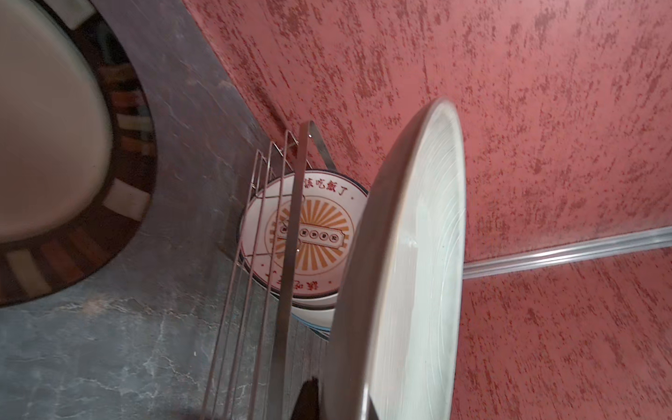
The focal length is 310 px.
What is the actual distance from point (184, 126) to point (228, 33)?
180 millimetres

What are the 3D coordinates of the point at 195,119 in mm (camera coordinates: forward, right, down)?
(375, -167, -100)

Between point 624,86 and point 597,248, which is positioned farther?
point 597,248

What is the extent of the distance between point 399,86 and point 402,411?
445 mm

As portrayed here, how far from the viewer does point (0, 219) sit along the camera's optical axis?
174 millimetres

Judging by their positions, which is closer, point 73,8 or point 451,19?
point 73,8

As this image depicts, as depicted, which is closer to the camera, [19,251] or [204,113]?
[19,251]

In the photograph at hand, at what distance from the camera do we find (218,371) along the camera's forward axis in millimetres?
328

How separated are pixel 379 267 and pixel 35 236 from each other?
219 millimetres

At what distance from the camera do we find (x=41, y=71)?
208 millimetres

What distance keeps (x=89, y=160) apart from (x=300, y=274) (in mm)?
220

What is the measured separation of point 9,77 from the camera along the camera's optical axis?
0.191 metres

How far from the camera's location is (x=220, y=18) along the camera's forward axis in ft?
1.447

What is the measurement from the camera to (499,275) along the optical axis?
90.7 cm

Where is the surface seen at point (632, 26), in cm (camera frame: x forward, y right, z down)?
(43.1, 39.9, -23.1)

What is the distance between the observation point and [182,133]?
1.150 feet

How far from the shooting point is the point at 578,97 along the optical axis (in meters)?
0.513
